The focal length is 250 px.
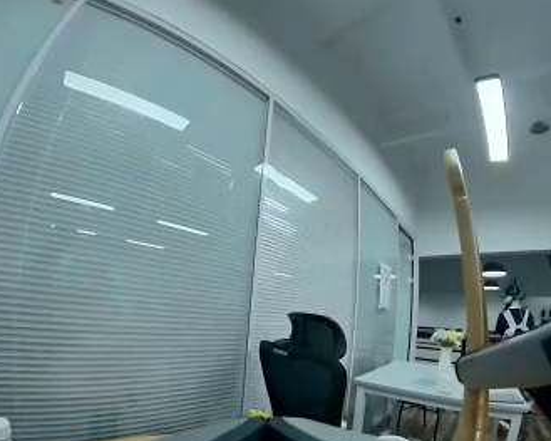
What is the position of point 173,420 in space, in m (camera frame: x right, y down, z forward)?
(-0.390, 0.730, 0.710)

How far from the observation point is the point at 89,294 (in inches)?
26.06

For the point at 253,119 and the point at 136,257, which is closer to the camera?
the point at 136,257

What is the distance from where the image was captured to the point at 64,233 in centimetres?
65.7

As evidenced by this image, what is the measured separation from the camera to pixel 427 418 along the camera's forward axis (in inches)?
74.76

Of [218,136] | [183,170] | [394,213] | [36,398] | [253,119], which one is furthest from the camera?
[394,213]

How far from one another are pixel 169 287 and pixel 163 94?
0.80 meters

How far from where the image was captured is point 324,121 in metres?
1.98

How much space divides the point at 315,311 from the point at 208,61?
1490 mm

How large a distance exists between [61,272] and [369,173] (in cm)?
246.5

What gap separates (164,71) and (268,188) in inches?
28.89

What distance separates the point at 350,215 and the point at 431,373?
4.396 ft

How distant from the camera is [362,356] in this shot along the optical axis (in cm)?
183.3

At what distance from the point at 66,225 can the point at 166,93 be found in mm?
687

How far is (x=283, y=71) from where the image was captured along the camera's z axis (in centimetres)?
172.9

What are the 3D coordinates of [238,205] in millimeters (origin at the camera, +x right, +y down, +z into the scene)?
(-168, -72, 1183)

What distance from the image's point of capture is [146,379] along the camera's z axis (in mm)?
698

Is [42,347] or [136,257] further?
[136,257]

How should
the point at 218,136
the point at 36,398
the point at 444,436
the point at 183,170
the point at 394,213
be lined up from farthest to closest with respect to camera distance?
the point at 394,213, the point at 444,436, the point at 218,136, the point at 183,170, the point at 36,398

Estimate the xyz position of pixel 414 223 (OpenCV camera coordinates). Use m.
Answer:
(1.989, -0.028, 3.496)

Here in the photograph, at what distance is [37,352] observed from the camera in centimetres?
49.7

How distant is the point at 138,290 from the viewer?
775mm

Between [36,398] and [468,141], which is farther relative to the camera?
[468,141]
